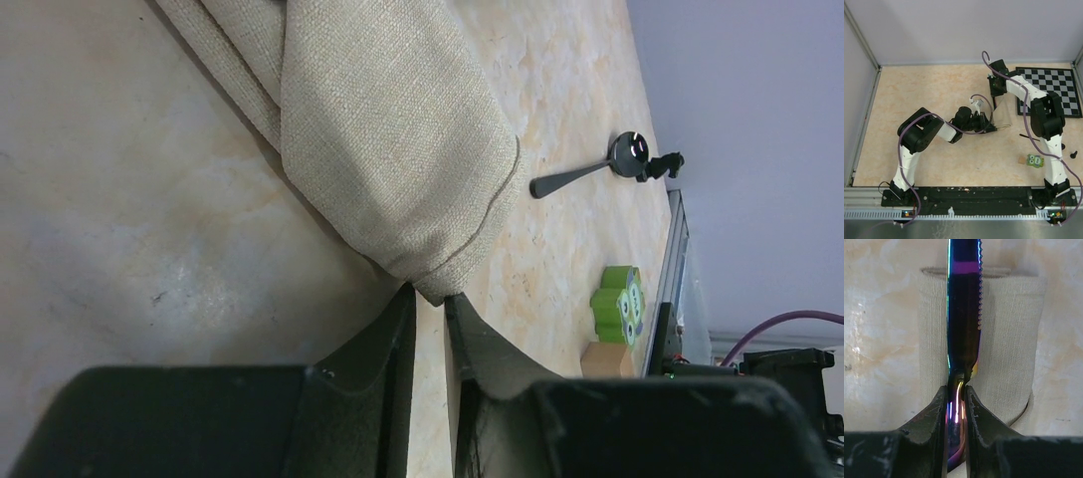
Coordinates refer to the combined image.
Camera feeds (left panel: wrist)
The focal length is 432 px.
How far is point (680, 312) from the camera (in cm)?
52.3
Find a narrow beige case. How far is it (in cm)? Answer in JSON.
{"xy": [398, 130], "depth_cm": 12.3}
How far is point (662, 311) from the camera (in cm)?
46.1
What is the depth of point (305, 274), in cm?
12.2
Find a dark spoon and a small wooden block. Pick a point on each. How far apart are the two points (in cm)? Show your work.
Dark spoon: pixel (576, 177), depth ≈ 29.1 cm
Small wooden block: pixel (607, 360), depth ≈ 27.4 cm
Difference across the image ≈ 12.0 cm
Depth difference = 29.1 - 27.4 = 1.7 cm
Straight-line distance = sqrt(difference across the image^2 + depth difference^2) = sqrt(12.0^2 + 1.7^2) = 12.1 cm
